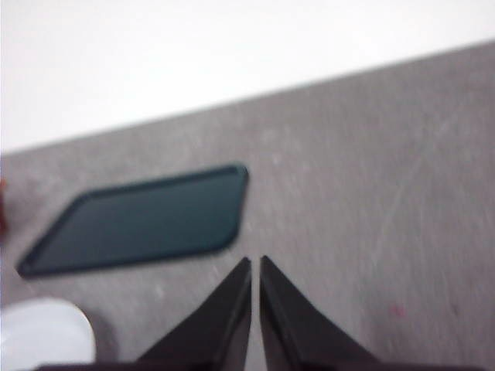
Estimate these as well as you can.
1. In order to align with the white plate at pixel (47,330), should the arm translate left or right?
left
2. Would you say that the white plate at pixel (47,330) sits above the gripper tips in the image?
no
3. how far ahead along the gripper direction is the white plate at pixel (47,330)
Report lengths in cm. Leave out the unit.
13.9
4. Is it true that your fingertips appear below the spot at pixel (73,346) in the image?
no
